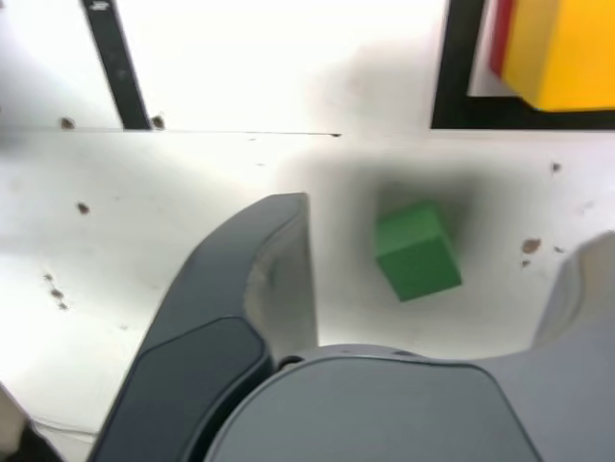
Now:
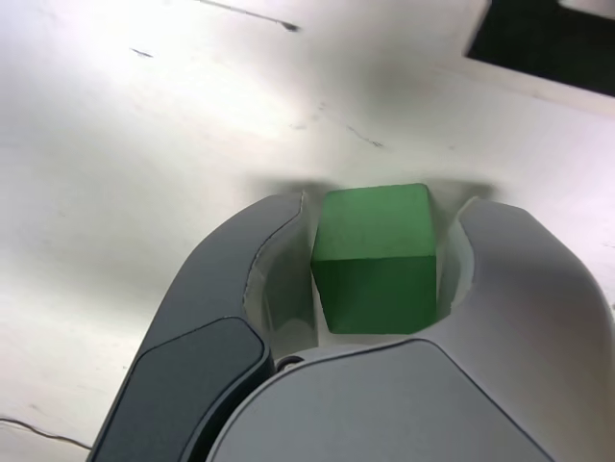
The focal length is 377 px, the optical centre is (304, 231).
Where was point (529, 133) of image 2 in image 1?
[483, 159]
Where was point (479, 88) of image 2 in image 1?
[445, 142]
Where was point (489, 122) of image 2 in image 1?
[457, 158]
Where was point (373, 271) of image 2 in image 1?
[408, 253]
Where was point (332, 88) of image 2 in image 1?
[364, 160]
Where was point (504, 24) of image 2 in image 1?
[447, 111]
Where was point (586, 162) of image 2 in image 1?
[523, 167]
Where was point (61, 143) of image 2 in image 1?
[213, 222]
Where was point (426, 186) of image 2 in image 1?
[432, 201]
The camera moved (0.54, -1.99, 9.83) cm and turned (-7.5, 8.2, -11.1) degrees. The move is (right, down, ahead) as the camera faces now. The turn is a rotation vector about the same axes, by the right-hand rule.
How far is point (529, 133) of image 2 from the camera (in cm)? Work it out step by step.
In image 1: (483, 159)
Lens distortion: small
Corrected for the turn = (483, 159) rotated by (7.5, -8.2, 11.1) degrees = (439, 142)
Shift in x = 439 - 529 = -90 px
Pixels from centre = 439 - 304 = 135 px
Depth = (focal length * move right - pixels from centre * move ahead) / shift = (377 * 0.54 - 135 * 9.83) / (-90) = (203.58 - 1327.05) / (-90) = -1123.47 / (-90) = 12.5 cm
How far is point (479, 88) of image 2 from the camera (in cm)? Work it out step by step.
In image 1: (445, 142)
Lens distortion: small
Corrected for the turn = (445, 142) rotated by (7.5, -8.2, 11.1) degrees = (409, 117)
Shift in x = 409 - 479 = -70 px
Pixels from centre = 409 - 304 = 105 px
Depth = (focal length * move right - pixels from centre * move ahead) / shift = (377 * 0.54 - 105 * 9.83) / (-70) = (203.58 - 1032.15) / (-70) = -828.57 / (-70) = 11.8 cm
